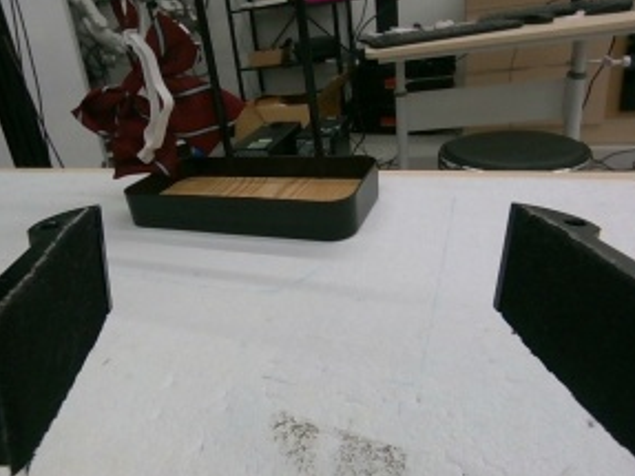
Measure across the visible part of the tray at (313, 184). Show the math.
True size ≈ 19.7 cm
Edge pixels: (127, 201), (375, 197)
Size in pixels = √((375 - 127)² + (201 - 197)²) = 248 px
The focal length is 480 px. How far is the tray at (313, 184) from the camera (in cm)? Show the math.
Distance = focal length · true size / size in pixels = 480 · 19.7 / 248 = 38.1 cm
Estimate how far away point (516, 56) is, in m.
2.223
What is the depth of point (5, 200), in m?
0.535
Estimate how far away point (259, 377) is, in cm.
21.7
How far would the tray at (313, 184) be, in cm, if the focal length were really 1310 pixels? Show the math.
Distance = focal length · true size / size in pixels = 1310 · 19.7 / 248 = 104.1 cm
